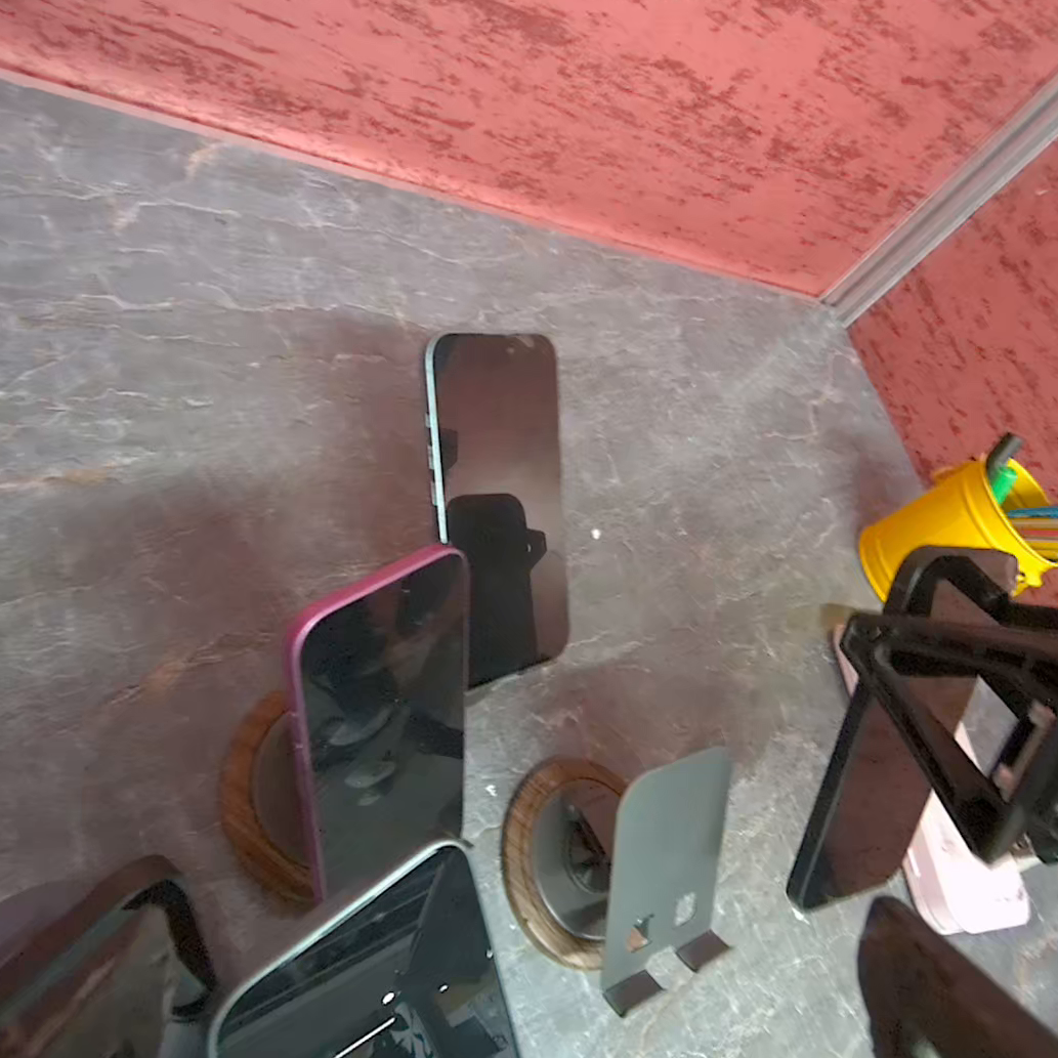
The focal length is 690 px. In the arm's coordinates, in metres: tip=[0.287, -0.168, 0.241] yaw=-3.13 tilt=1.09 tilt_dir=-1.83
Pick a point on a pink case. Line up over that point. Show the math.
Pink case: at (425, 557)
Where the gripper would land: (333, 978)
Offset right in the picture ≈ 0.017 m
Offset up in the picture ≈ 0.114 m
Picture right, in the arm's axes = (cos(yaw), sin(yaw)) = (cos(-3.13), sin(-3.13)) = (-1.000, -0.012)
Picture up, in the arm's axes = (-sin(yaw), cos(yaw)) = (0.012, -1.000)
Move = offset right * picture right + offset up * picture up = 0.017 * (-1.000, -0.012) + 0.114 * (0.012, -1.000) = (-0.016, -0.114) m
New position = tip + move = (0.287, -0.168) + (-0.016, -0.114) = (0.271, -0.282) m
Length of the move = sqrt((-0.016)^2 + (-0.114)^2) = 0.115 m
Lined up to begin with (within 0.02 m)? 0.115 >= 0.02, so no
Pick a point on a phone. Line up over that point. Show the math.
Phone: at (494, 374)
Where the gripper would land: (333, 978)
Offset right in the picture ≈ 0.046 m
Offset up in the picture ≈ 0.213 m
Picture right, in the arm's axes = (cos(yaw), sin(yaw)) = (cos(-3.13), sin(-3.13)) = (-1.000, -0.012)
Picture up, in the arm's axes = (-sin(yaw), cos(yaw)) = (0.012, -1.000)
Move = offset right * picture right + offset up * picture up = 0.046 * (-1.000, -0.012) + 0.213 * (0.012, -1.000) = (-0.043, -0.214) m
New position = tip + move = (0.287, -0.168) + (-0.043, -0.214) = (0.244, -0.382) m
Length of the move = sqrt((-0.043)^2 + (-0.214)^2) = 0.218 m
Lined up to begin with (within 0.02 m)? 0.218 >= 0.02, so no
